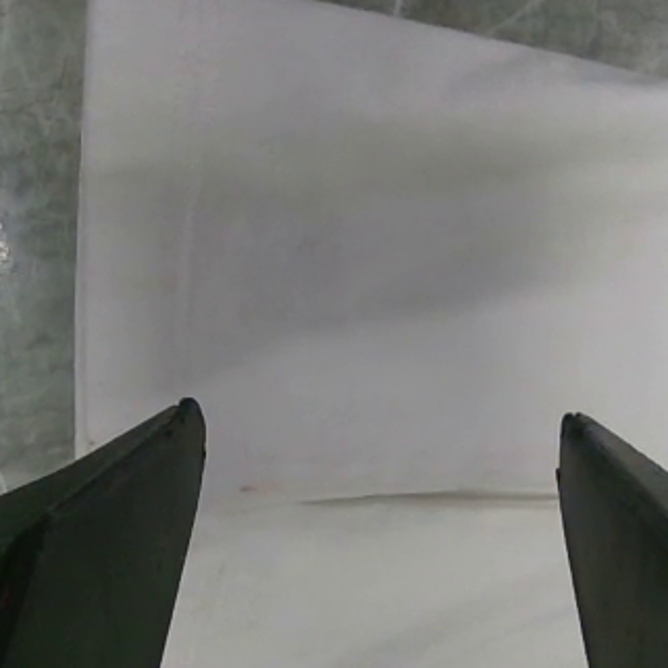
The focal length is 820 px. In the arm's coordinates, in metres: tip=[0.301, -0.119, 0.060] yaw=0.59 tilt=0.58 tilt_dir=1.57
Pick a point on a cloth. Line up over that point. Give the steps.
Cloth: pixel (398, 242)
Where the gripper would land: (315, 325)
Offset right in the image ≈ 0.020 m
Offset up in the image ≈ 0.019 m
Image right, in the arm's axes = (cos(yaw), sin(yaw)) = (cos(0.59), sin(0.59)) = (0.831, 0.556)
Image up, in the arm's axes = (-sin(yaw), cos(yaw)) = (-0.556, 0.831)
Move = offset right × image right + offset up × image up = 0.020 × (0.831, 0.556) + 0.019 × (-0.556, 0.831) = (0.006, 0.027) m
Goal = tip + move = (0.301, -0.119) + (0.006, 0.027) = (0.307, -0.092) m
Length of the move = √(0.006² + 0.027²) = 0.028 m
Lined up already (within 0.02 m)? 0.028 ≥ 0.02, so no
